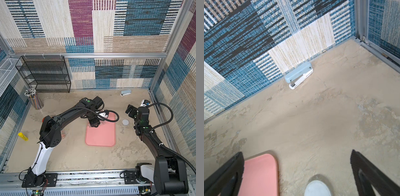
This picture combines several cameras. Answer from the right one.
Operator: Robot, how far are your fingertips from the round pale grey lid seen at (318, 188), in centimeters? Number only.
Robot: 16.9
